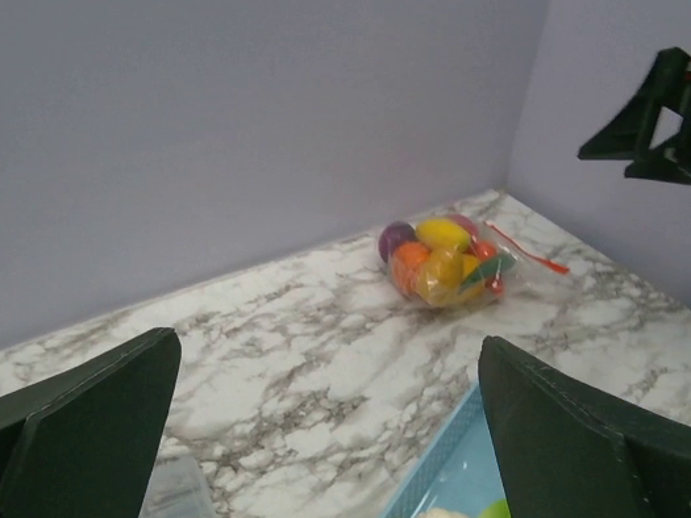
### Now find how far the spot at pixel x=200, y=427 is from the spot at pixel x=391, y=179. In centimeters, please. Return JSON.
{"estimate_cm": 55.7}

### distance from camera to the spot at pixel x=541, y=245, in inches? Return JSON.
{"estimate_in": 38.1}

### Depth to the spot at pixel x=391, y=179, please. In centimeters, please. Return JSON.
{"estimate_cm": 96.5}

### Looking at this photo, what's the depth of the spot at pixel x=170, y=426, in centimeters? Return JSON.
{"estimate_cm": 63.3}

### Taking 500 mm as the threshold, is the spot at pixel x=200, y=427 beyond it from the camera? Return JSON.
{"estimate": true}

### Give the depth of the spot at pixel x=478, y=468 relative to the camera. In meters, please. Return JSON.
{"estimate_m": 0.591}

